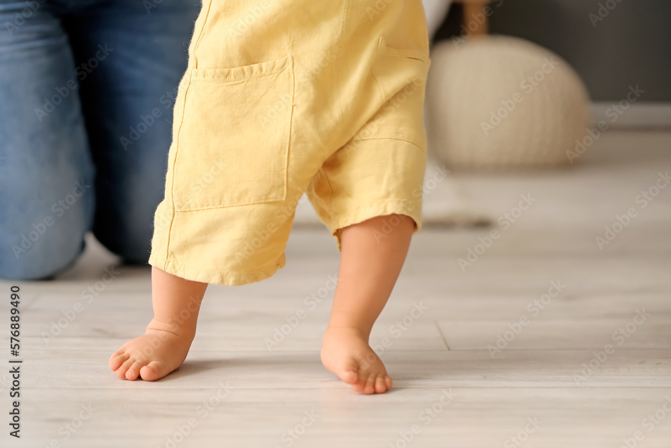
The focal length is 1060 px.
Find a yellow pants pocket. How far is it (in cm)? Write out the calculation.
Pixel: (233, 136)
Edges: (201, 209), (267, 61)
Size in pixels = sqrt((267 - 201)^2 + (209 - 61)^2) = 162 px
Real size: about 17.4 cm
Depth = focal length * real size / size in pixels = 1060 * 17.4 / 162 = 113.9 cm
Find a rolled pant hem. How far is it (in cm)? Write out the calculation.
Pixel: (215, 274)
Edges: (149, 263), (282, 267)
Size in pixels = sqrt((282 - 149)^2 + (267 - 263)^2) = 133 px
Real size: about 14.3 cm
Depth = focal length * real size / size in pixels = 1060 * 14.3 / 133 = 114.0 cm
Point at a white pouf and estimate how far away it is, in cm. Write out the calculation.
Pixel: (502, 104)
Edges: (427, 93), (590, 117)
Size in pixels = sqrt((590 - 427)^2 + (117 - 93)^2) = 165 px
Real size: about 41.5 cm
Depth = focal length * real size / size in pixels = 1060 * 41.5 / 165 = 266.6 cm
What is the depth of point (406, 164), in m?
1.158
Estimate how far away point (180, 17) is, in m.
1.577
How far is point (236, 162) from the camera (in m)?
1.146
